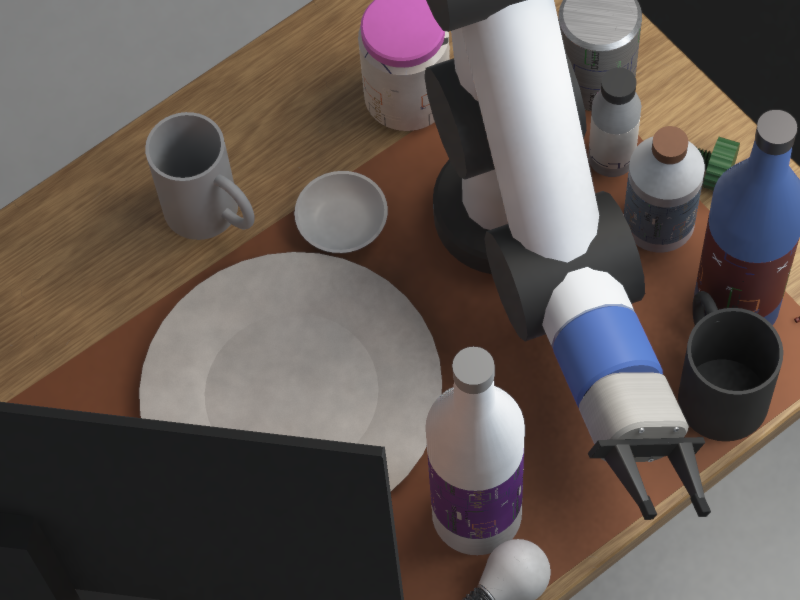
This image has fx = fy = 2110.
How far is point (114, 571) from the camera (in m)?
1.598
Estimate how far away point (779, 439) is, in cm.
257.5
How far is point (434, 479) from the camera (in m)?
1.666
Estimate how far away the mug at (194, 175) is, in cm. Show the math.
True size ≈ 6.6 cm
Opposite edges: (156, 187), (229, 165)
Apparent size = √((229 - 156)² + (187 - 165)²) = 76 px
Distance from the camera = focal length · true size / apparent size = 2110 · 6.6 / 76 = 183.2 cm
